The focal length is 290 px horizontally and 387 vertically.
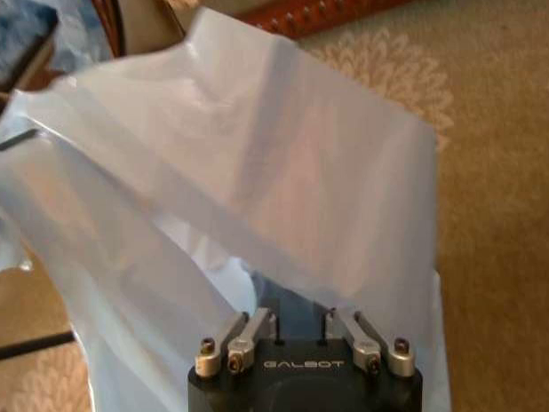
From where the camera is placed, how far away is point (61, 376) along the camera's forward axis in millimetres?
733

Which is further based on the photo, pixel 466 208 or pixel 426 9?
pixel 426 9

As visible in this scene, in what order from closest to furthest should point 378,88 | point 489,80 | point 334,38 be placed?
point 489,80 < point 378,88 < point 334,38

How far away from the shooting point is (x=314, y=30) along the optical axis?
2.346 feet

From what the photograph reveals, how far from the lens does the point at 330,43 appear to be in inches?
31.06

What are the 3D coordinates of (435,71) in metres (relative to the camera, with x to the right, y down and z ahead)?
(0.359, -0.225, 0.637)

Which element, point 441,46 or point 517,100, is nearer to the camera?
point 517,100

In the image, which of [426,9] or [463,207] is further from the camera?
[426,9]

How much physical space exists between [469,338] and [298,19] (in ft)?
1.983

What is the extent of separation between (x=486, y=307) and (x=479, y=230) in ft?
0.333

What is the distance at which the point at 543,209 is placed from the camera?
46.8 centimetres

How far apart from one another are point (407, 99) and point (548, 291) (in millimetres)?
369

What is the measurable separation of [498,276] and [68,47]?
4.239ft

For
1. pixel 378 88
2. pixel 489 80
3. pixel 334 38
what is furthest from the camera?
pixel 334 38

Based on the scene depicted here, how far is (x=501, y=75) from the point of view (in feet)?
1.883

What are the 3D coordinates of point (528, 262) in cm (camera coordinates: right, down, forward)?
(40.5, 6.7, 45.0)

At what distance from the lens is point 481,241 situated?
0.487 m

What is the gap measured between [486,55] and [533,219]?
28.9cm

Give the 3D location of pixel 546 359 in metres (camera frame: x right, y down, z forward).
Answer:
(0.388, 0.164, 0.402)

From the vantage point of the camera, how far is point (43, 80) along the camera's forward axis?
1121mm

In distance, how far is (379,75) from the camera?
0.693 meters

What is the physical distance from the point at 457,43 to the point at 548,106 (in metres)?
0.203

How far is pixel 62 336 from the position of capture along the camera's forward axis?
22.19 inches
